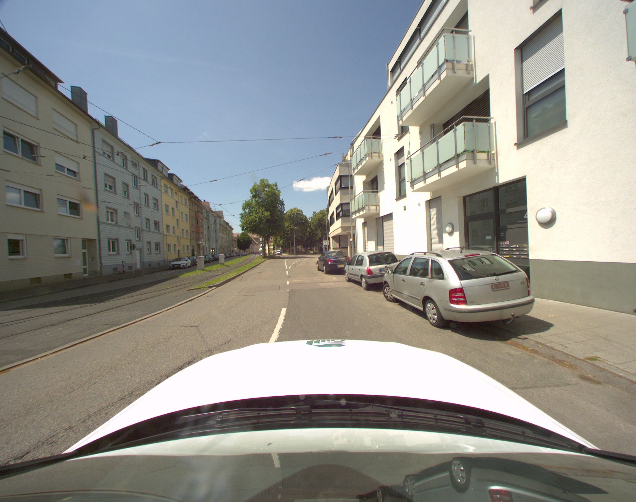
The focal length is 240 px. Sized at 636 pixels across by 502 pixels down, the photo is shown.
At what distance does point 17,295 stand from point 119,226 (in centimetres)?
1419

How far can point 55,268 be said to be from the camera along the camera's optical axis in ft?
54.1

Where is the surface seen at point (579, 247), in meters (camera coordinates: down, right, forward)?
(-0.05, 5.48, 5.07)

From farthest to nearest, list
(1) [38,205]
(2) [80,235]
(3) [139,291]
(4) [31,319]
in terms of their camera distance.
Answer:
(2) [80,235] → (1) [38,205] → (3) [139,291] → (4) [31,319]

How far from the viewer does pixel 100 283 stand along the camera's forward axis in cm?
1718

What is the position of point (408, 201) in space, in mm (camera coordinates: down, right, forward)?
(-2369, 4261, 11765)

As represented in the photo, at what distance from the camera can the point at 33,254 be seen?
1489cm

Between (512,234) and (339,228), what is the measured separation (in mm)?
21018

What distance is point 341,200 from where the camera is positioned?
2595 cm

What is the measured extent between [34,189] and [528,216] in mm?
25648

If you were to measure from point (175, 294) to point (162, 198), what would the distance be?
32.4 meters

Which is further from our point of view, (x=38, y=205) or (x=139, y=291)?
(x=38, y=205)

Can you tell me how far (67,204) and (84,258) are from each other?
191 inches

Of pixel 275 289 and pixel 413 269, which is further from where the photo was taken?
pixel 275 289

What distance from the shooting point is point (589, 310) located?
15.5 ft

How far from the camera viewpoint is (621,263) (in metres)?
4.43

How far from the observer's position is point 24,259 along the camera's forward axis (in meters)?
14.4

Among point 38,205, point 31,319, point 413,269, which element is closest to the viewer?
point 413,269

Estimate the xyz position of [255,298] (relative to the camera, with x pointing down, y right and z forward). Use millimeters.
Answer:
(1668, -2312, 8206)

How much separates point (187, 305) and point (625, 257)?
10.5 metres

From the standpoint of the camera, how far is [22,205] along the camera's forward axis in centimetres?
1443

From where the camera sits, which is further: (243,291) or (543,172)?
(243,291)

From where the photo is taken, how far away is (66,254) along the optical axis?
57.8 ft
